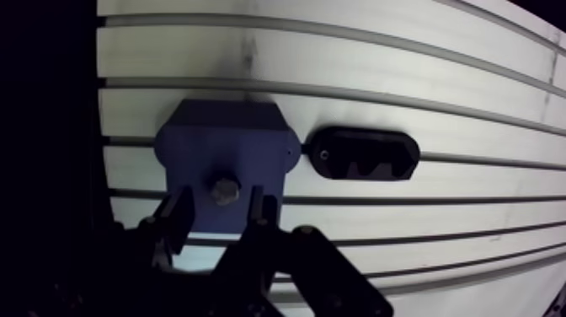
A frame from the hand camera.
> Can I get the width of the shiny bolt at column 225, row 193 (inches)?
0.7 inches
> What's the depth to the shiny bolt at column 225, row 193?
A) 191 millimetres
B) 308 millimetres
A) 191 millimetres
